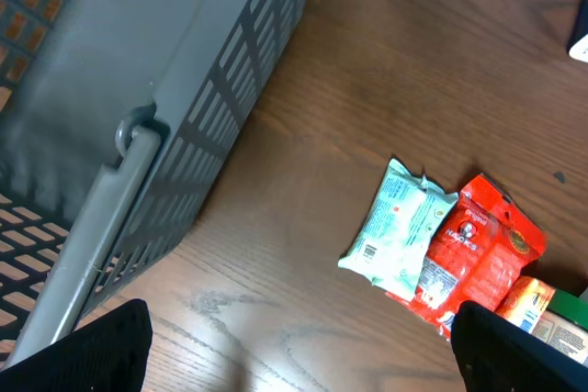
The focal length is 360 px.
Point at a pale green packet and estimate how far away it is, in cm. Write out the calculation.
Pixel: (411, 205)
Opposite edges: (374, 283), (426, 180)
Apparent size = sqrt((426 - 374)^2 + (283 - 180)^2) = 115 px
Actual size ≈ 12.5 cm
Distance from the camera = focal length * actual size / apparent size = 360 * 12.5 / 115 = 39.1 cm
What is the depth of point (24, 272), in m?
0.275
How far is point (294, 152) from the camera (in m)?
0.410
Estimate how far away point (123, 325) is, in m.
0.085
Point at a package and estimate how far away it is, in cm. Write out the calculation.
Pixel: (487, 239)
Opposite edges: (421, 317), (515, 205)
Apparent size = sqrt((515 - 421)^2 + (317 - 205)^2) = 146 px
Actual size ≈ 16.0 cm
Distance from the camera = focal length * actual size / apparent size = 360 * 16.0 / 146 = 39.5 cm
